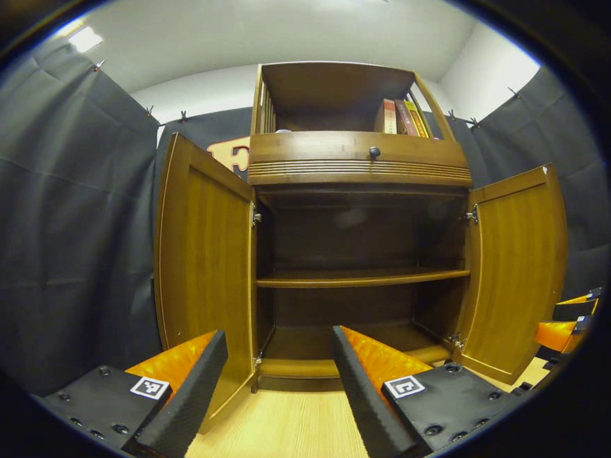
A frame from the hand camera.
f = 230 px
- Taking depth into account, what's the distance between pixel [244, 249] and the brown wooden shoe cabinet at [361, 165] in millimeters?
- 340 mm
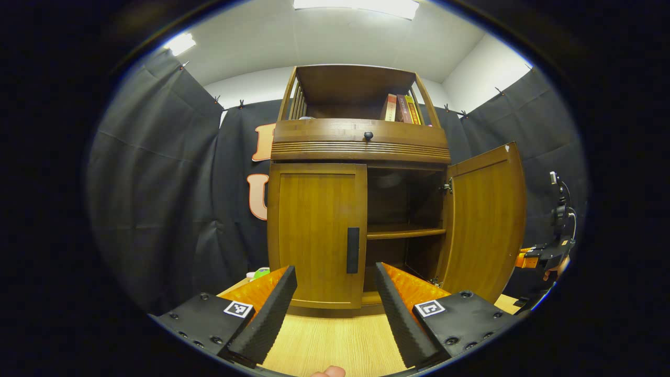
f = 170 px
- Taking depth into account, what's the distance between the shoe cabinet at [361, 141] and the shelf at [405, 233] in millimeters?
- 343 mm
